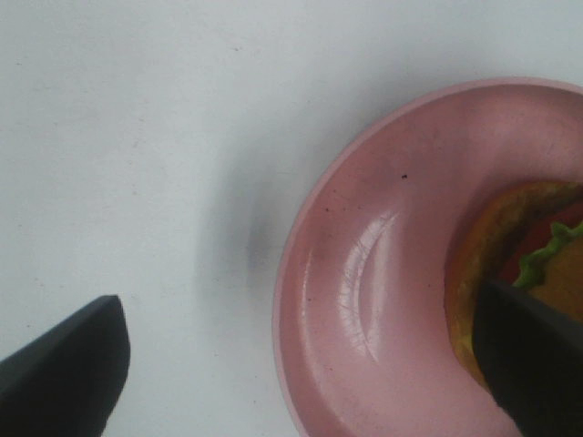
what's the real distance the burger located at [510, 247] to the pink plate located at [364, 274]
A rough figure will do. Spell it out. sixty-four millimetres
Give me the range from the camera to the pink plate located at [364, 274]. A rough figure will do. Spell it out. two hundred eighteen millimetres
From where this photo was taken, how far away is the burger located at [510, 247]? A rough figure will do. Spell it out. one hundred ninety-seven millimetres
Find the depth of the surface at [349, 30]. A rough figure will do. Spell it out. two hundred fifteen millimetres
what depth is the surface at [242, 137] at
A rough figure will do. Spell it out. two hundred thirteen millimetres
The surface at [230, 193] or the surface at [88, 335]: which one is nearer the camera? the surface at [88, 335]
